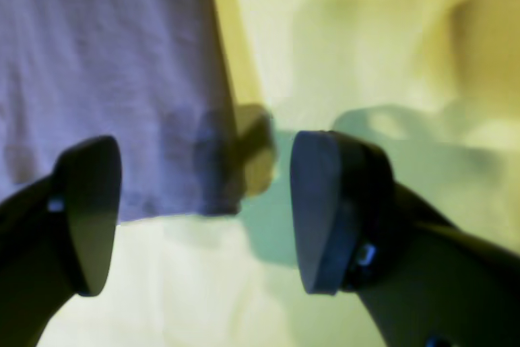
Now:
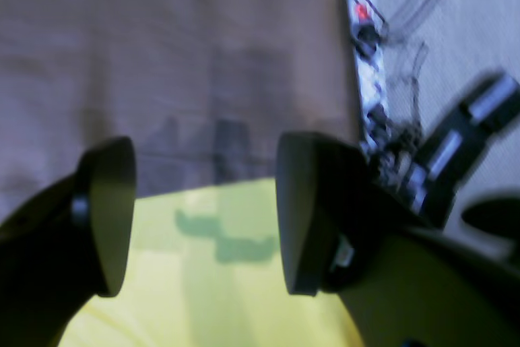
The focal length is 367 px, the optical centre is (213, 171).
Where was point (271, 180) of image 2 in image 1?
hidden
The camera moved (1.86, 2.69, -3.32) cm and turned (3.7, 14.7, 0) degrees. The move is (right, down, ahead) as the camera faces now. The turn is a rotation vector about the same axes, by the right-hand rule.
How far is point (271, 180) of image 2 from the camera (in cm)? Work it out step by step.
Match in image 1: hidden, so can't triangulate
Depth by eye: about 19.8 cm
